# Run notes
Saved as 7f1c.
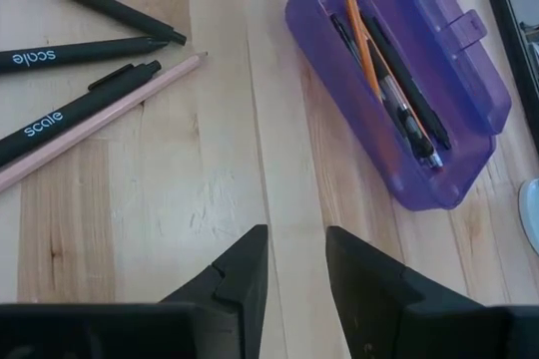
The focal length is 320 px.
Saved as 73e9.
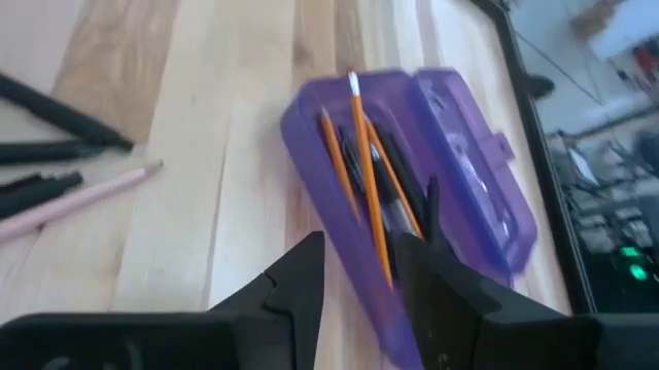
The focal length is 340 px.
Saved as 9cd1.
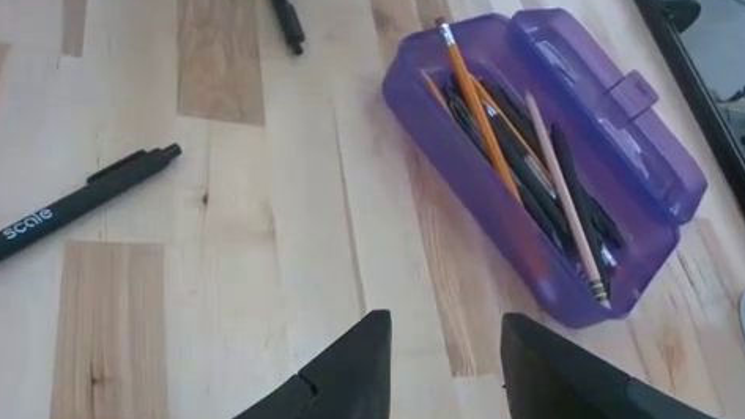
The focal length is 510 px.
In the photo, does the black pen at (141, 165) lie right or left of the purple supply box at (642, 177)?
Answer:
left
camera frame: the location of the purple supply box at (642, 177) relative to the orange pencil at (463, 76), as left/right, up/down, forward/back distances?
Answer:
14.1 cm right, 6.0 cm down, 4.8 cm forward
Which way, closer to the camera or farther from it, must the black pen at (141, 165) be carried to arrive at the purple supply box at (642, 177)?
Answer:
farther
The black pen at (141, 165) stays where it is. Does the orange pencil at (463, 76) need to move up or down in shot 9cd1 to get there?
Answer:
down
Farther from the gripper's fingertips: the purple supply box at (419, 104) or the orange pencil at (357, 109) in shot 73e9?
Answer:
the purple supply box
